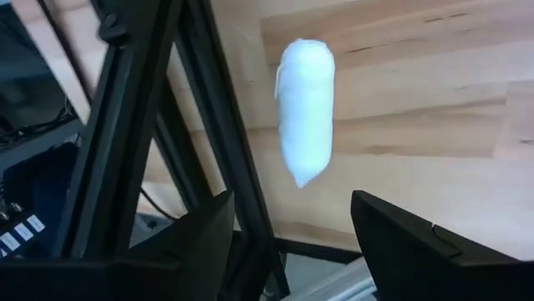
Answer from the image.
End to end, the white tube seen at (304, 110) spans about 8 centimeters.
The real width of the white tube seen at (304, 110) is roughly 3 centimeters.
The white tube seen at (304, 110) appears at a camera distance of 14 centimeters.
